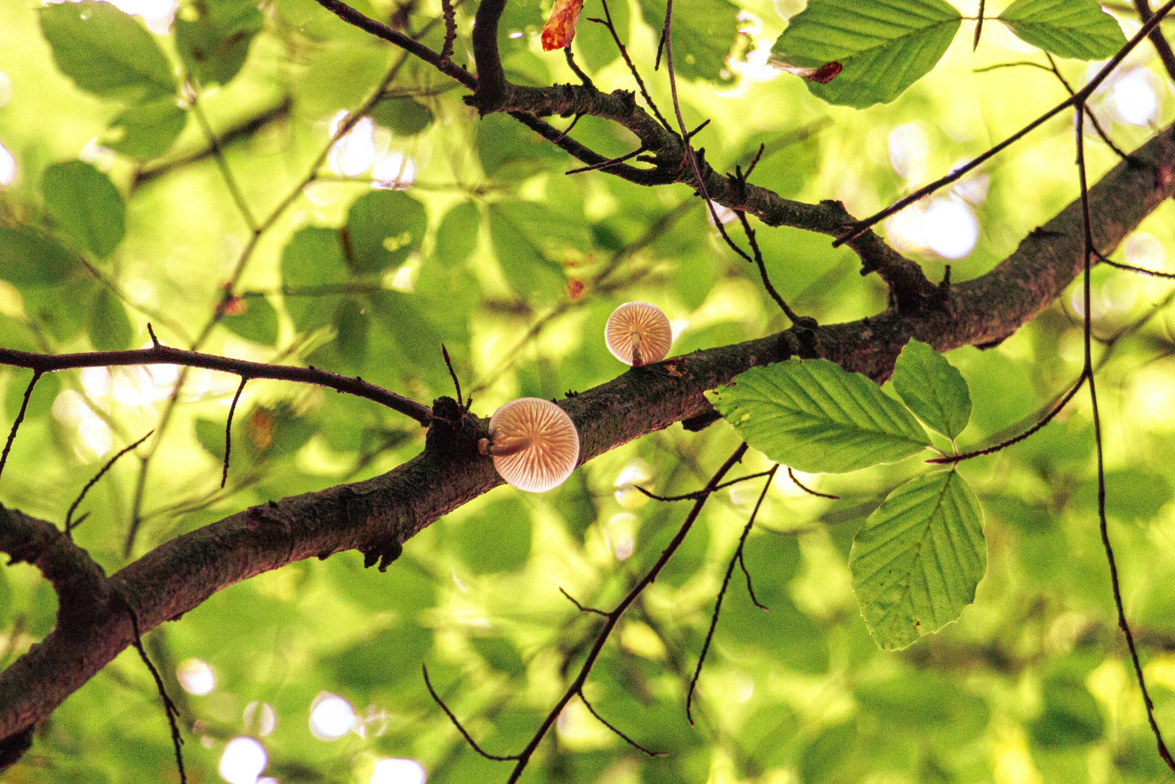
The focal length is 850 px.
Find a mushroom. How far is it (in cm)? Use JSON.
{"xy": [532, 444], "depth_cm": 25.2}
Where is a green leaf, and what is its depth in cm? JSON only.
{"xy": [818, 417], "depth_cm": 24.1}
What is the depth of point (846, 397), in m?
0.24
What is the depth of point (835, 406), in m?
0.24
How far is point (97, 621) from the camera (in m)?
0.19
